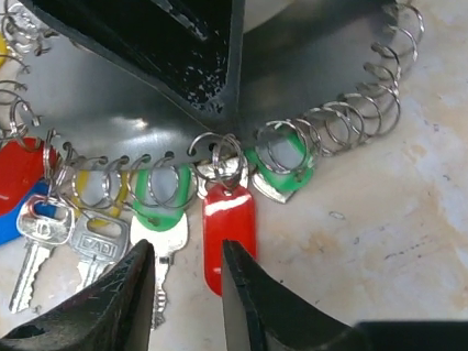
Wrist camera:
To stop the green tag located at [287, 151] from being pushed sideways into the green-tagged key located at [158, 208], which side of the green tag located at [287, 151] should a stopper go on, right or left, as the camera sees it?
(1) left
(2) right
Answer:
1
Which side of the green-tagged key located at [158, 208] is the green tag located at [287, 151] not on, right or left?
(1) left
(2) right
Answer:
1
